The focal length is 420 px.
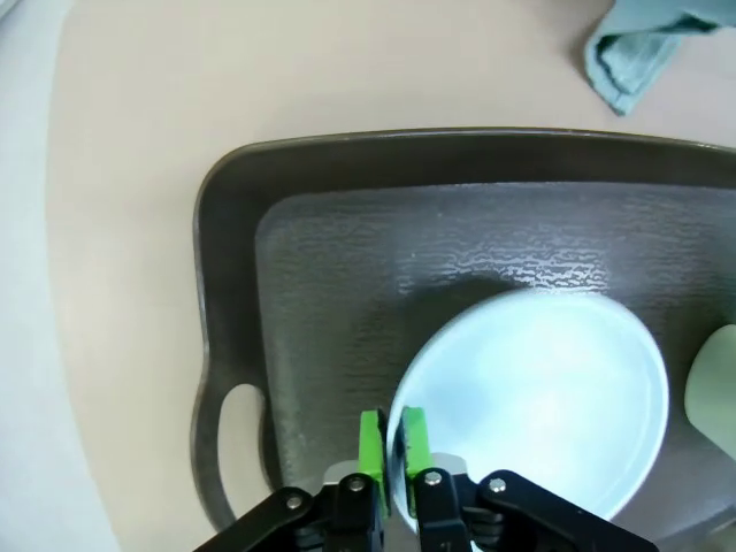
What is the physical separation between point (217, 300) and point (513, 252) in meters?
0.137

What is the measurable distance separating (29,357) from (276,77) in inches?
7.65

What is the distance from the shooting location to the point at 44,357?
0.174 meters

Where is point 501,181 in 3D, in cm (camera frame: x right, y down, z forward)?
(6.5, -4.8, 18.3)

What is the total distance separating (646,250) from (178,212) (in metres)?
0.239

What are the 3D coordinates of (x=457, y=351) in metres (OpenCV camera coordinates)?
(0.034, 0.024, 0.147)

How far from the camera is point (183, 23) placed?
0.534 feet

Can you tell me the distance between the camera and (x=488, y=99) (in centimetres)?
18.0

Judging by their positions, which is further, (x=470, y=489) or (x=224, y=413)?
(x=224, y=413)

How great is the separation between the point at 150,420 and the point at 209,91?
161mm

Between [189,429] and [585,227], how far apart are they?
0.727 ft

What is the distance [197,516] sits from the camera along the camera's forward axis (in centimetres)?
19.1

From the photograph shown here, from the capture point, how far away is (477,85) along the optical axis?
17.9 centimetres

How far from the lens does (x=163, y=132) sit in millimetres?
168

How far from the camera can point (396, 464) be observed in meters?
0.122

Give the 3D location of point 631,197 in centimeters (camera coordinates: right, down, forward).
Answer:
(14.4, -4.7, 18.8)

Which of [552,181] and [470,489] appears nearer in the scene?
[470,489]

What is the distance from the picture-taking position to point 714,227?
0.634 ft

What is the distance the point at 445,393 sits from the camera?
0.499 feet

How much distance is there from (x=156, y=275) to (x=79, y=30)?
0.474ft
